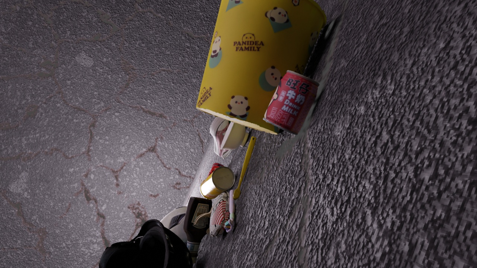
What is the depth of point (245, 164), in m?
0.876
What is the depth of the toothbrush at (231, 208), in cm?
82.5
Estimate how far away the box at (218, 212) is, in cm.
86.5
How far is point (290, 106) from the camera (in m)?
0.546
